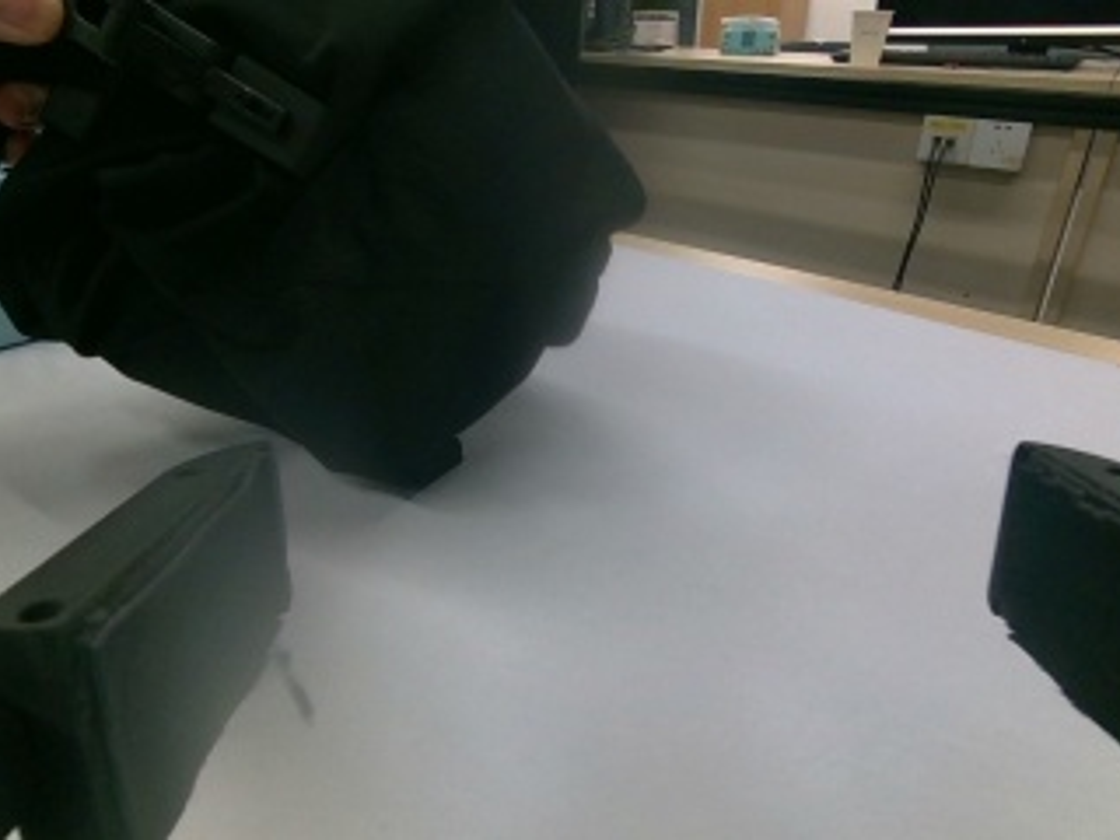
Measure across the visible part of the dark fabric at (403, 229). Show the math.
Actual span ≈ 16.0 cm
Endpoints: (105, 97), (585, 310)
Apparent span = √((585 - 105)² + (310 - 97)²) = 525 px
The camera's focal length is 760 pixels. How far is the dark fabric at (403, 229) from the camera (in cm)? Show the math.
Distance = focal length · actual span / apparent span = 760 · 16.0 / 525 = 23.2 cm
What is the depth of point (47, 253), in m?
0.239
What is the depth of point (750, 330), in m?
0.416
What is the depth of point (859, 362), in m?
0.379
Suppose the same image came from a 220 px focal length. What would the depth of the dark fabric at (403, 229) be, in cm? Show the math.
Distance = focal length · actual span / apparent span = 220 · 16.0 / 525 = 6.7 cm
